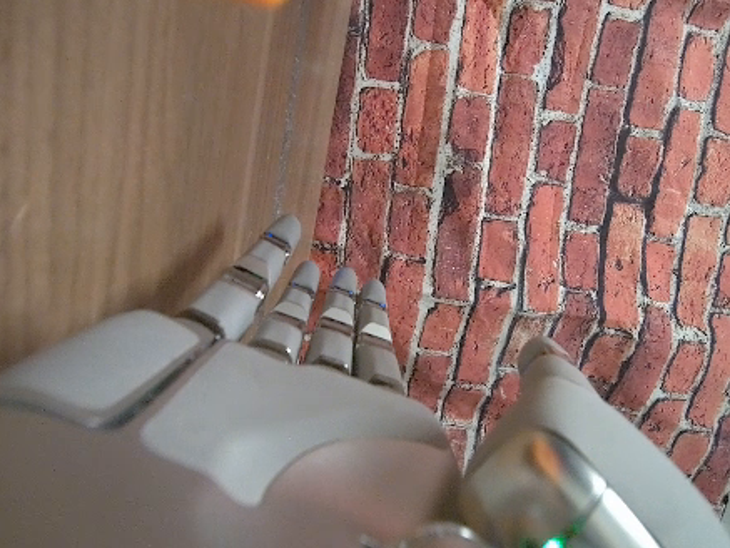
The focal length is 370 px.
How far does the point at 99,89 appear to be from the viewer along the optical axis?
0.329ft

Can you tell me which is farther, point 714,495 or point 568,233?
point 714,495

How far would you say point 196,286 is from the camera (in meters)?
0.183

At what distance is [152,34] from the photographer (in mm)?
116

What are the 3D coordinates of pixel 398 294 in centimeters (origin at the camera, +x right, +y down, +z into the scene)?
(5.0, 2.8, 54.8)

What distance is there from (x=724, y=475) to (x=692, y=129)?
553 mm

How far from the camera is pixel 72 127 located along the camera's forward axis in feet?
0.309

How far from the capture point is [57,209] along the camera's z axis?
9.5 centimetres

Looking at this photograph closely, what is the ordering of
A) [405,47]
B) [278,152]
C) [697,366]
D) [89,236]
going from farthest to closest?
1. [697,366]
2. [405,47]
3. [278,152]
4. [89,236]

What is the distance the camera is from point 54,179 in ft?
0.301

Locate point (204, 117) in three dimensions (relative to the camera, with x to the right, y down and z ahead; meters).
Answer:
(-0.067, -0.060, 0.159)

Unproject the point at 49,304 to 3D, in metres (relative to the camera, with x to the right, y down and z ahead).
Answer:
(-0.080, 0.007, 0.098)

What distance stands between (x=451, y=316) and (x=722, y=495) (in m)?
0.599

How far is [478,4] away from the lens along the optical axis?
52.0 cm

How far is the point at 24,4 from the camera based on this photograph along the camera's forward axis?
77 millimetres

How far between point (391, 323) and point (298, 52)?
369 mm

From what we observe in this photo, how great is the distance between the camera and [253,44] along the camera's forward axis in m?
0.195

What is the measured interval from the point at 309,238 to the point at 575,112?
42.6 centimetres

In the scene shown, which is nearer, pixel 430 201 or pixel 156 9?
pixel 156 9

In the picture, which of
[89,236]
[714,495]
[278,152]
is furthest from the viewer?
[714,495]

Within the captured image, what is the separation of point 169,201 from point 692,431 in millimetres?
830

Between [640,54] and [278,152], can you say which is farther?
[640,54]

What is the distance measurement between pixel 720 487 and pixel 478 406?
457 millimetres
